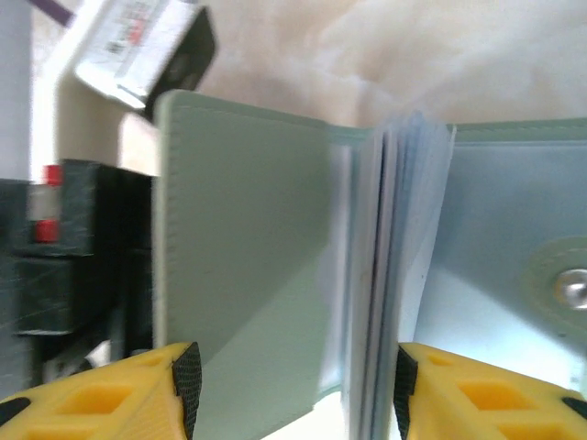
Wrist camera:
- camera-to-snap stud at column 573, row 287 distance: 9.9 centimeters
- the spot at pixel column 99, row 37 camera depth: 11.1 centimeters
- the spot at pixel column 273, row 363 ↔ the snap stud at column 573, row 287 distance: 9.1 centimeters
